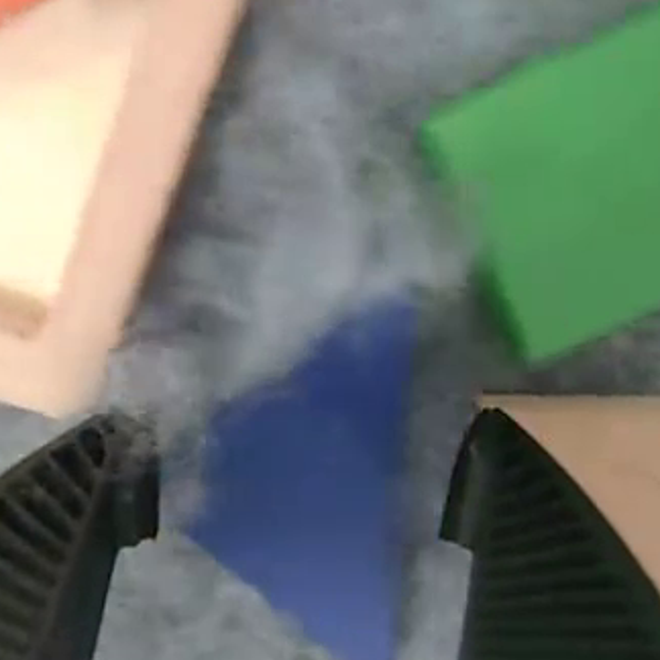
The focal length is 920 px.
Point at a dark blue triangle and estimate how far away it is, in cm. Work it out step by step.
Position in the image: (318, 487)
Edge pixels: (203, 483), (400, 495)
Span in the image = sqrt((400 - 203)^2 + (495 - 483)^2) = 197 px
Physical span ≈ 2.8 cm
Distance from the camera = focal length * physical span / span in the image = 920 * 2.8 / 197 = 13.1 cm
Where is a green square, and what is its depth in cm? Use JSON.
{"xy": [601, 172], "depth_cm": 11.3}
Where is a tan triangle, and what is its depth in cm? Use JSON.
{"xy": [644, 479], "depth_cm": 12.5}
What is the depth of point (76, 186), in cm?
12.1
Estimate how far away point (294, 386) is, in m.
0.13
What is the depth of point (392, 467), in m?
0.13
